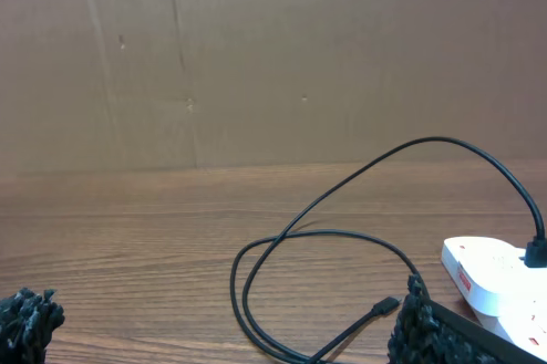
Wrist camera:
[request] What is the depth value of the socket located at (506, 271) in mm? Tell me briefly.
[reply] That's 272 mm.
[request] How far do I shift left or right to line up with the socket located at (506, 271) in mm? Tell me briefly.
[reply] I'd say 214 mm right.
